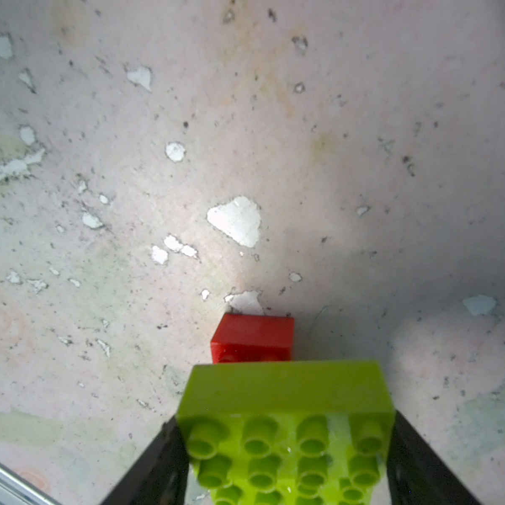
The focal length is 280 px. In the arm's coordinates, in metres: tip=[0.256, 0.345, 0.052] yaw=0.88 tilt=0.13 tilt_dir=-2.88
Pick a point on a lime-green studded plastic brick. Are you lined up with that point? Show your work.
Lime-green studded plastic brick: at (287, 426)
Going straight down, the gripper lands at: (280, 422)
Error right in the image ≈ 0.003 m
Error up in the image ≈ 0.012 m
Image right, in the arm's axes = (cos(yaw), sin(yaw)) = (cos(0.88), sin(0.88)) = (0.637, 0.771)
Image up, in the arm's axes = (-sin(yaw), cos(yaw)) = (-0.771, 0.637)
Move = error right × image right + error up × image up = 0.003 × (0.637, 0.771) + 0.012 × (-0.771, 0.637) = (-0.007, 0.010) m
Goal = tip + move = (0.256, 0.345) + (-0.007, 0.010) = (0.249, 0.355) m
Length of the move = √((-0.007)² + 0.010²) = 0.012 m
Lined up (within 0.02 m)? 0.012 < 0.02, so yes
